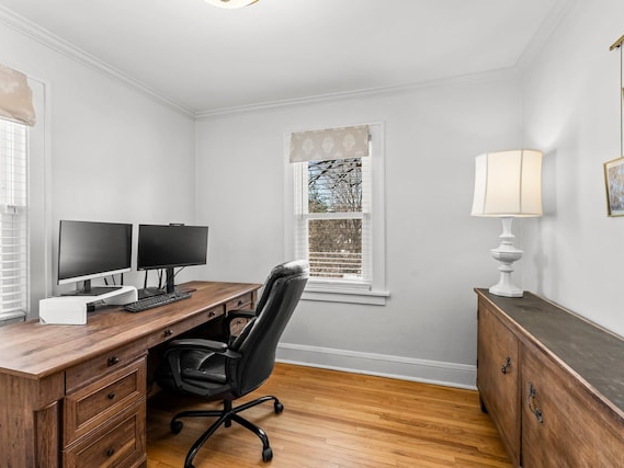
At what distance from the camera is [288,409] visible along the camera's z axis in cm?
226

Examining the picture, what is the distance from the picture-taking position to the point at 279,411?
221 centimetres

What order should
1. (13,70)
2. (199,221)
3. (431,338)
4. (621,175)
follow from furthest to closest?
(199,221) → (431,338) → (13,70) → (621,175)

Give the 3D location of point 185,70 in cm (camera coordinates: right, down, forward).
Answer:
(-96, -125, 246)

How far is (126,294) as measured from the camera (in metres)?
2.05

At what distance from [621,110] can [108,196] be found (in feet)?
9.83

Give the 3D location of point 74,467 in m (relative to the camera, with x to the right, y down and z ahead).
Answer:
(-0.94, 0.93, 1.30)

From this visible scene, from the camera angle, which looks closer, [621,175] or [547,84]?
[621,175]

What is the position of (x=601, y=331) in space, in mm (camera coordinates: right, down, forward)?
(1221, 411, 1309)

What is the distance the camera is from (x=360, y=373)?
2798 mm

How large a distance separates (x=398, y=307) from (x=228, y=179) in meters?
2.04

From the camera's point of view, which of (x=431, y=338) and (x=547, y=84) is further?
(x=431, y=338)

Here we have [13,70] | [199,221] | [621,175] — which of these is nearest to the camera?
[621,175]

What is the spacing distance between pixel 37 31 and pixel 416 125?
260cm

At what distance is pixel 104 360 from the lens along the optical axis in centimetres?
141

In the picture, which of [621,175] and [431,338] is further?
[431,338]

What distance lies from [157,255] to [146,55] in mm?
1409

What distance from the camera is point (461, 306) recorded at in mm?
2557

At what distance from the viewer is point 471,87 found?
2.50 meters

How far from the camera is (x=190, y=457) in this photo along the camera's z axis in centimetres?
168

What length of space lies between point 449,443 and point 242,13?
2758 millimetres

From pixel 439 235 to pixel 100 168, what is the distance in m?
2.63

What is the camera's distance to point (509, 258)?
199cm
